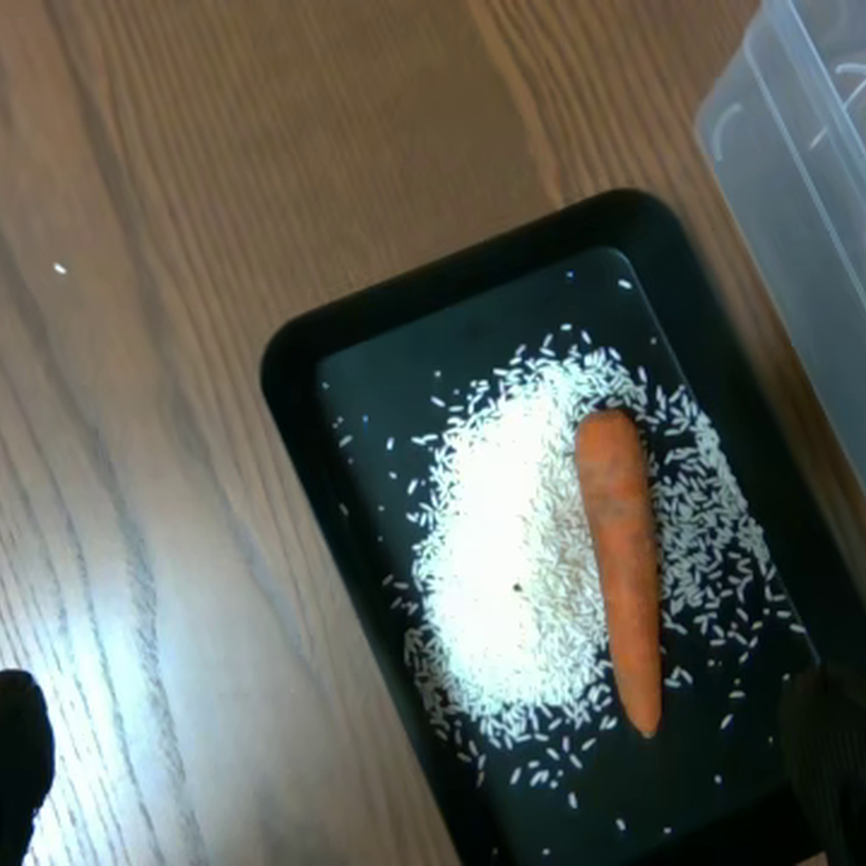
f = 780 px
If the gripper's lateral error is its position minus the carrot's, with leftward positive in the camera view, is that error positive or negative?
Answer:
positive
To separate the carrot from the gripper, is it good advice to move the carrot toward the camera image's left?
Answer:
no
